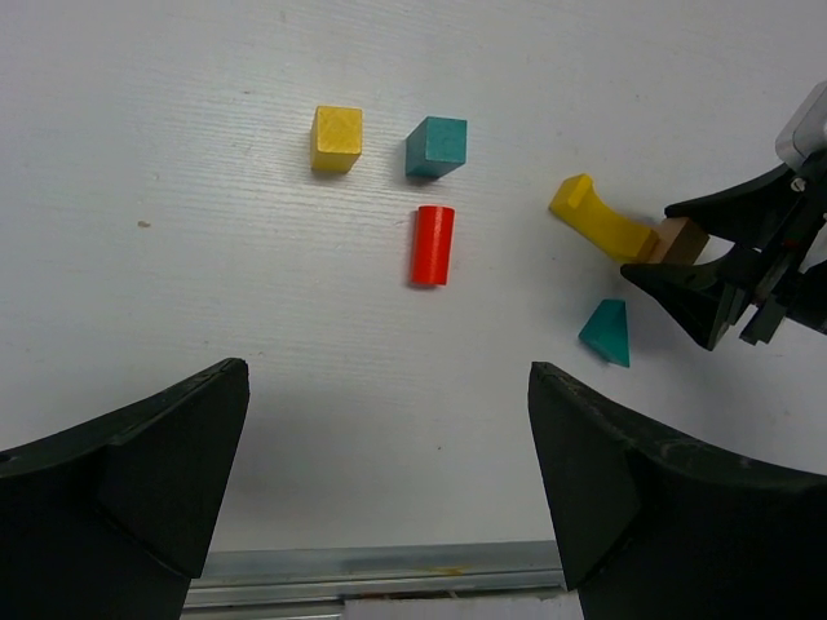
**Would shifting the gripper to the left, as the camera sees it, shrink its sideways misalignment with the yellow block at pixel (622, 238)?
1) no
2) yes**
1

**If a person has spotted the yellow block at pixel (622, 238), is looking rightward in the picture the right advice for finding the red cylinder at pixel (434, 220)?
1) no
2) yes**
1

